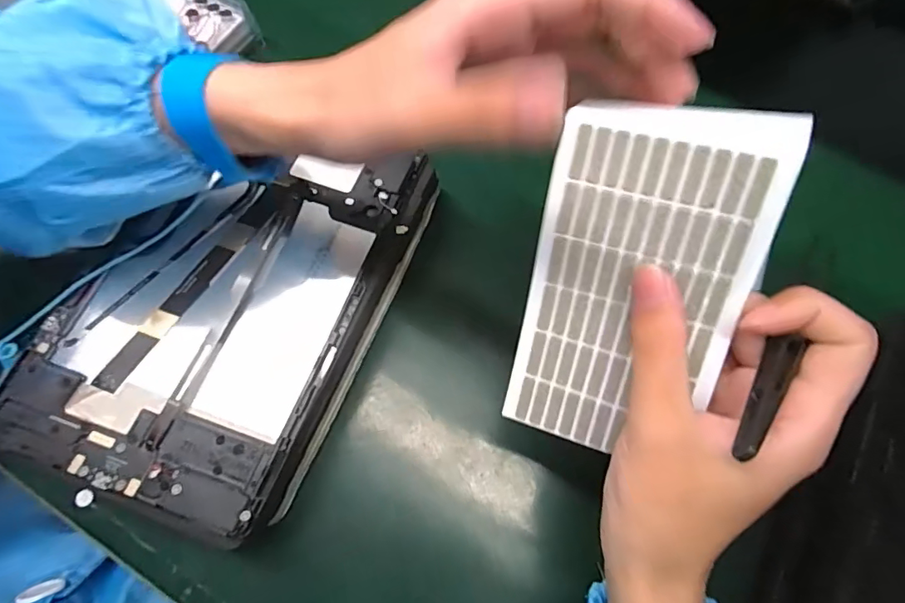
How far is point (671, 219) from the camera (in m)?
0.197
